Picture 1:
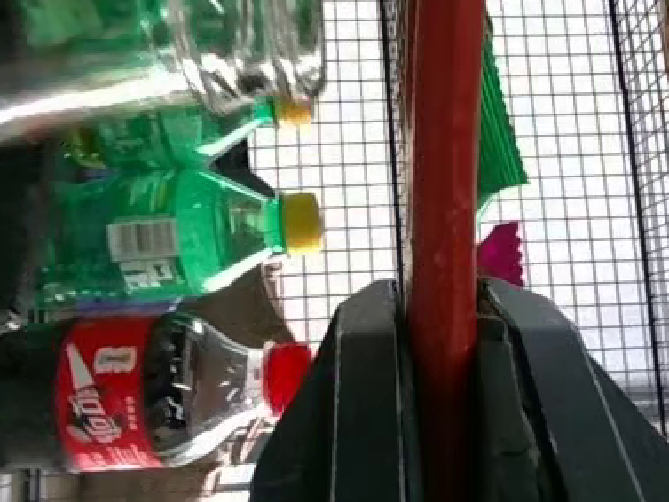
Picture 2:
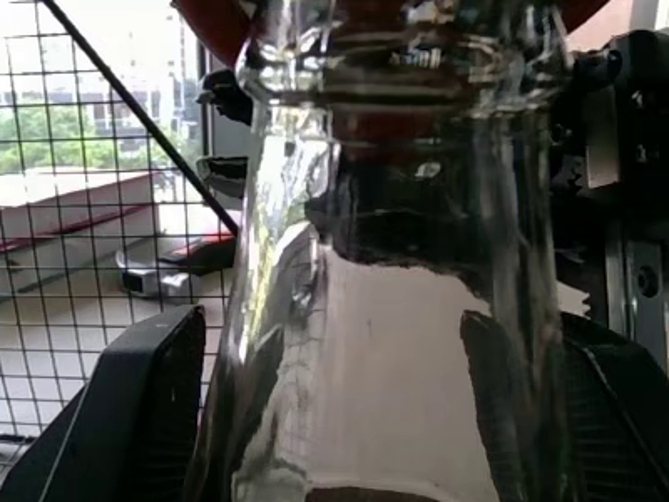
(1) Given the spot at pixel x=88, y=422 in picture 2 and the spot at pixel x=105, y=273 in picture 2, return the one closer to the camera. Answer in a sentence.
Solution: That's the spot at pixel x=88, y=422 in picture 2.
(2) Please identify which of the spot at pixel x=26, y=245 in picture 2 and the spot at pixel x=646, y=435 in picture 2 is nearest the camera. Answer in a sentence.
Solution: The spot at pixel x=646, y=435 in picture 2 is the nearer one.
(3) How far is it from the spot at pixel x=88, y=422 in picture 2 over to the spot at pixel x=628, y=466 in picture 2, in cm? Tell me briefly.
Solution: Straight line: 5.4 cm.
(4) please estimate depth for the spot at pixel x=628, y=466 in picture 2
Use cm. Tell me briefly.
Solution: Maybe 6.5 cm.
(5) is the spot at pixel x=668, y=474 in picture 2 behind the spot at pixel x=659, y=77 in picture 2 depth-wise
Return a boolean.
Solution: False
